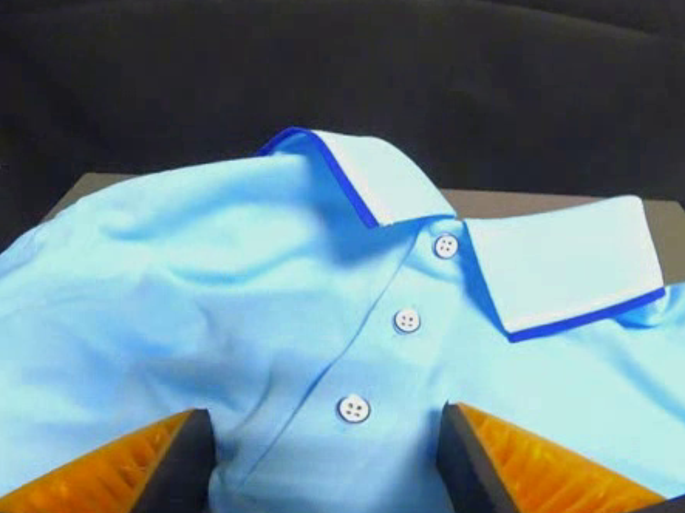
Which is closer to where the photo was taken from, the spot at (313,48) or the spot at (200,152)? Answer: The spot at (313,48)
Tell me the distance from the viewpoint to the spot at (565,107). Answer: 70.7 centimetres
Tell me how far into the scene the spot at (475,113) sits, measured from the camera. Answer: 72.6 centimetres
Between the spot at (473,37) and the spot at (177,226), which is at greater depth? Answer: The spot at (473,37)
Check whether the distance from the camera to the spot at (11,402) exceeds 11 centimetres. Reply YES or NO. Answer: YES
